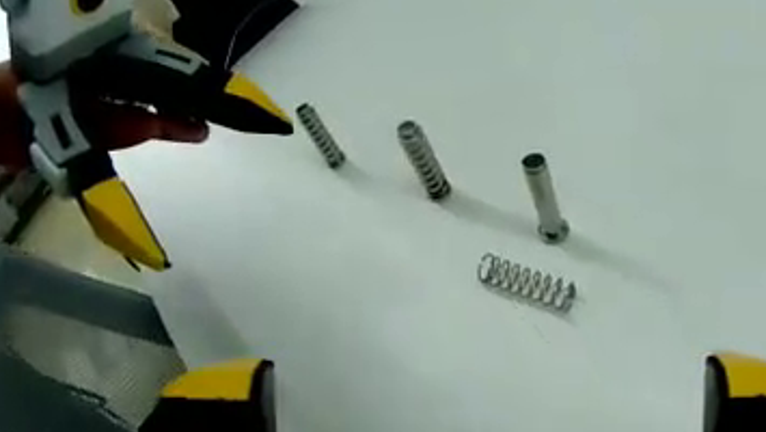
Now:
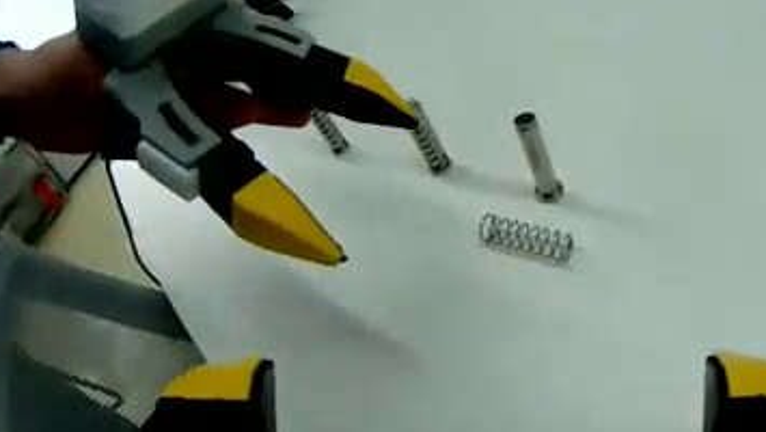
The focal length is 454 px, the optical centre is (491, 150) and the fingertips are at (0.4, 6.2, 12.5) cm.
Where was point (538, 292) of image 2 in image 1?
[538, 339]
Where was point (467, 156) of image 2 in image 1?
[468, 183]
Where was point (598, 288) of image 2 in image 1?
[600, 338]
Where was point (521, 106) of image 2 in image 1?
[530, 144]
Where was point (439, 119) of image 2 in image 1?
[437, 141]
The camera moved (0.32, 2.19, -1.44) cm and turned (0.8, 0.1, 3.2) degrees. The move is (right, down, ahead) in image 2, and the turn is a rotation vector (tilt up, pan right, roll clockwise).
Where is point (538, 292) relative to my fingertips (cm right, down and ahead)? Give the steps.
Match in image 1: (538, 339)
Lens distortion: too large to triangulate
Estimated depth ~ 21.9 cm
Right of the camera ~ 2.4 cm
Down from the camera ~ 7.1 cm
Offset = (right, down, depth) - fingertips = (2.4, 7.1, 21.9) - (0.4, 6.2, 12.5) = (2.0, 0.9, 9.4) cm
Is that point where the fingertips would close? no
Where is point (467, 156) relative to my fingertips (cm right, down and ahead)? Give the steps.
Match in image 1: (468, 183)
Lens distortion: small
Without the rotation = (468, 183) rotated by (-0.8, -0.1, -3.2) degrees = (469, 191)
Parallax in y = 191 - 156 = 35 px
Pixels from centre = 191 - 150 = 41 px
Depth = (focal length * move down - pixels from centre * move ahead) / parallax = (454 * 2.19 - 41 * (-1.44)) / 35 = (994.26 - (-59.04)) / 35 = 1053.3 / 35 = 30.1 cm
Right of the camera = (x - centre x) * depth / focal length = (467 - 491) * 30.1 / 454 = -1.6 cm
Down from the camera = (y - centre y) * depth / focal length = (156 - 150) * 30.1 / 454 = 0.4 cm
Offset = (right, down, depth) - fingertips = (-1.6, 0.4, 30.1) - (0.4, 6.2, 12.5) = (-2.0, -5.8, 17.6) cm
Is that point where the fingertips would close? no
